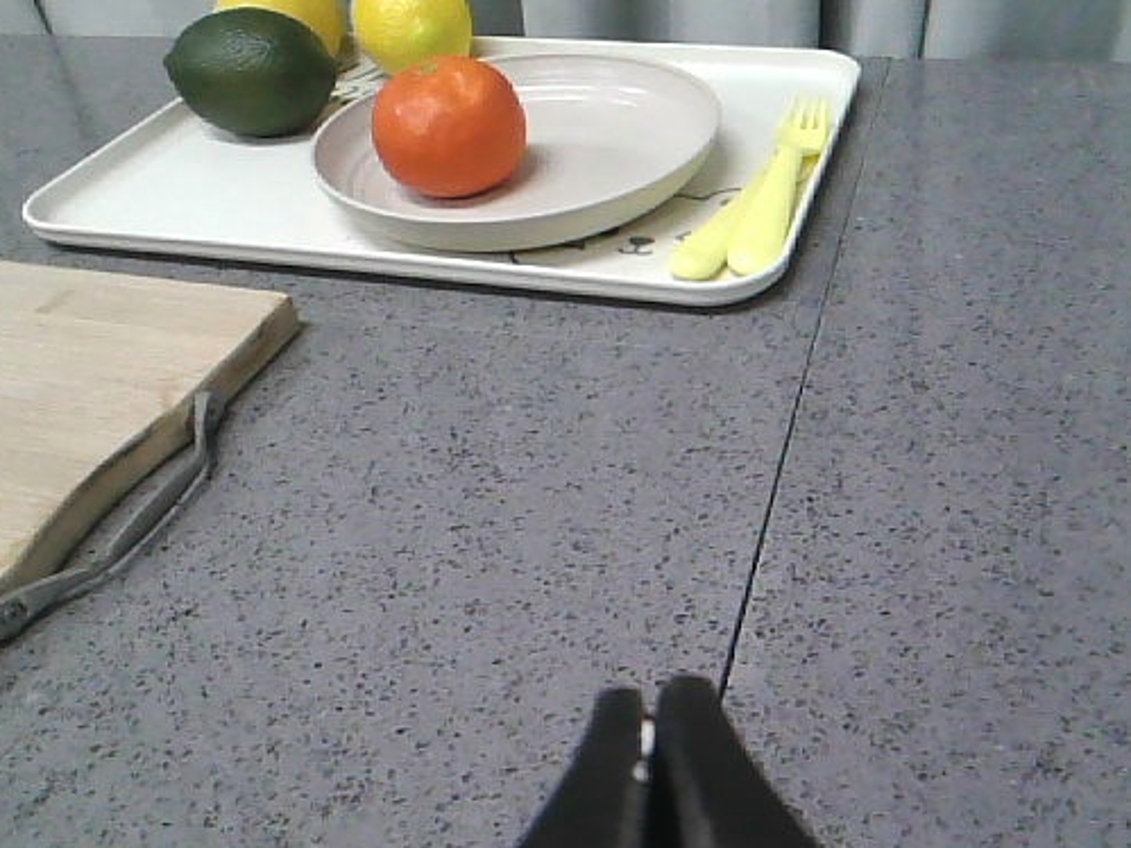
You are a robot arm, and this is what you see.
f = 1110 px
Question: How long would a straight line from the lemon seen at (411, 12) to the orange seen at (452, 139) be? In cm, please.
Answer: 16.3 cm

Question: What gripper opening do I need for the orange seen at (452, 139)? In cm, please.
Answer: 6.9 cm

Question: Which one is closer up, the lemon seen at (411, 12) or the fork seen at (758, 241)?
Answer: The fork

